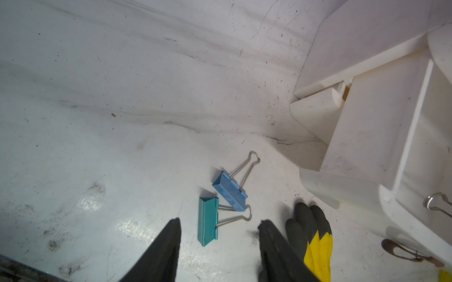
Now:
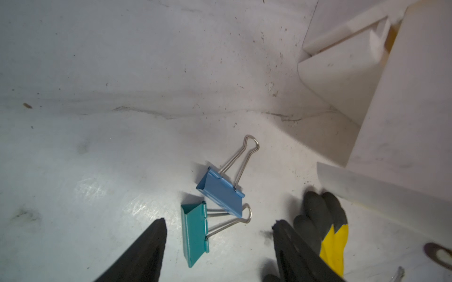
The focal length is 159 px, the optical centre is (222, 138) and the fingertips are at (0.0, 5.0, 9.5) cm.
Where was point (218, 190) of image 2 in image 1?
[228, 189]
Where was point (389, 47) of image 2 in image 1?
[345, 98]
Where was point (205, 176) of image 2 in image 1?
[219, 177]
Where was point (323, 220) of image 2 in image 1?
[310, 225]
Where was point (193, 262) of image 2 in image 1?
[205, 244]
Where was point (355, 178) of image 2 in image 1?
[320, 174]
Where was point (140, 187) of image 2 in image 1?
[173, 179]
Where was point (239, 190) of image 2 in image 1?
[243, 192]
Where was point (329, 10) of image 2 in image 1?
[311, 71]
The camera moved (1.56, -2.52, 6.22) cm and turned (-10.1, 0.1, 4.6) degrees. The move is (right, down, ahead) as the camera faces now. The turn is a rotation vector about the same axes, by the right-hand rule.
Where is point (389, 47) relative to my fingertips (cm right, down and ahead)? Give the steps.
In image 1: (345, 98)
Lens distortion: small
With the camera's turn undone = (345, 98) rotated by (10.1, -0.1, -4.6) degrees = (348, 56)
Disparity in x = 348 − 389 = -41 px
Pixels from centre = 348 − 222 = 126 px
Depth = (focal length × move right − pixels from centre × move ahead) ÷ disparity = (159 × 1.56 − 126 × 6.22) ÷ (-41) = (248.04 − 783.72) ÷ (-41) = -535.68 ÷ (-41) = 13.1 cm
Right of the camera ≈ 13.9 cm
Down from the camera ≈ -7.1 cm
Offset = (right, down, depth) − fingertips = (13.9, -7.1, 13.1) − (0.0, 5.0, 9.5) = (13.9, -12.1, 3.6) cm
Between the fingers? no
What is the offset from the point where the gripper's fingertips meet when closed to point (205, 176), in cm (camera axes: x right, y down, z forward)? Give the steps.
In image 1: (219, 177)
Lens distortion: small
With the camera's turn undone = (219, 177) rotated by (10.1, -0.1, -4.6) degrees = (221, 148)
Disparity in y = 148 − 176 = -28 px
Pixels from centre = 148 − 138 = 10 px
Depth = (focal length × move down − pixels from centre × move ahead) ÷ disparity = (159 × (-2.52) − 10 × 6.22) ÷ (-28) = (-400.68 − 62.2) ÷ (-28) = -462.88 ÷ (-28) = 16.5 cm
Right of the camera ≈ -1.8 cm
Down from the camera ≈ 3.7 cm
Offset = (right, down, depth) − fingertips = (-1.8, 3.7, 16.5) − (0.0, 5.0, 9.5) = (-1.8, -1.3, 7.0) cm
Between the fingers? no
